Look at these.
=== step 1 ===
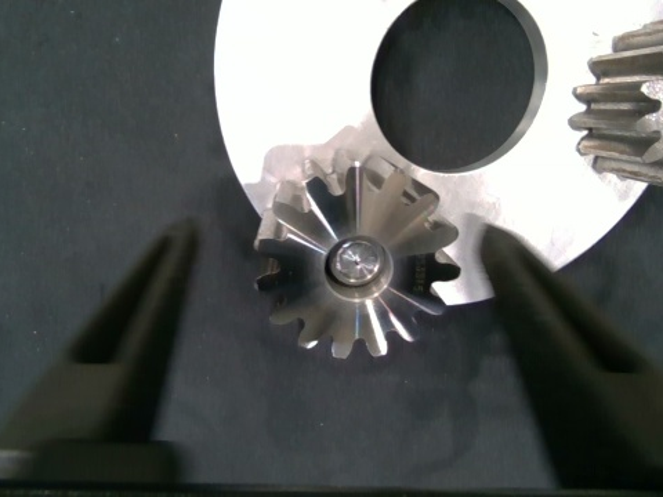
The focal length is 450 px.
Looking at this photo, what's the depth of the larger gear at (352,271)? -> 113 millimetres.
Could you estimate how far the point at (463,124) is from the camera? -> 144 millimetres.
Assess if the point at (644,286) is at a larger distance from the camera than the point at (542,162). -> Yes.
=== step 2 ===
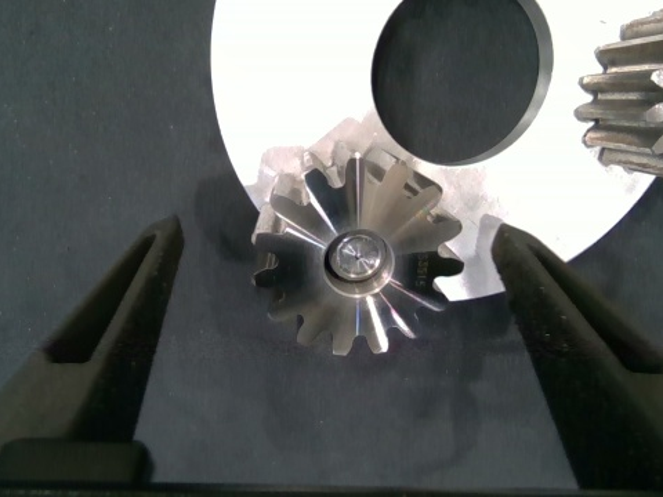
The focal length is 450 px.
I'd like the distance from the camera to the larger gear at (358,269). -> 110 millimetres.
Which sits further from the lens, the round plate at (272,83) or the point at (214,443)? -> The point at (214,443).
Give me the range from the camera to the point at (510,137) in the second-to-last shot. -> 146 millimetres.
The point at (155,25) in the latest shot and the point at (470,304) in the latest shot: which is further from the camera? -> The point at (470,304) in the latest shot.
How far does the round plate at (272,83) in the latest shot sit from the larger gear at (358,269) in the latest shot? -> 59 millimetres.
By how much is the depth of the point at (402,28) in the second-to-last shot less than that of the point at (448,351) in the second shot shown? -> 36 millimetres.
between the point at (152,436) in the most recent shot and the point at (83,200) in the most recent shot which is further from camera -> The point at (152,436) in the most recent shot.
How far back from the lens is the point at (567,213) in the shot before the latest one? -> 151 millimetres.
